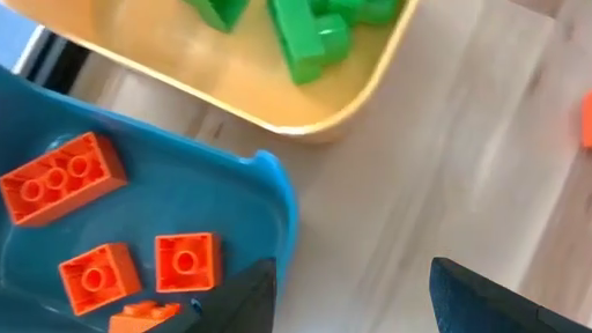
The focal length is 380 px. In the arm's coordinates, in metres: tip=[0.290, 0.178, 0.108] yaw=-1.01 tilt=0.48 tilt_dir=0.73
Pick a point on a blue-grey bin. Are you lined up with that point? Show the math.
Blue-grey bin: at (126, 174)
Where the gripper would land: (359, 268)
Error right in the picture ~ -0.150 m
Error up in the picture ~ 0.060 m
Picture right, in the arm's axes = (cos(yaw), sin(yaw)) = (cos(-1.01), sin(-1.01)) = (0.532, -0.847)
Picture up, in the arm's axes = (-sin(yaw), cos(yaw)) = (0.847, 0.532)
Move = error right * picture right + error up * picture up = -0.150 * (0.532, -0.847) + 0.060 * (0.847, 0.532) = (-0.029, 0.159) m
Target = tip + move = (0.290, 0.178) + (-0.029, 0.159) = (0.261, 0.337) m
Length of the move = sqrt((-0.029)**2 + 0.159**2) = 0.162 m
Lined up (within 0.02 m)? 0.162 >= 0.02, so no
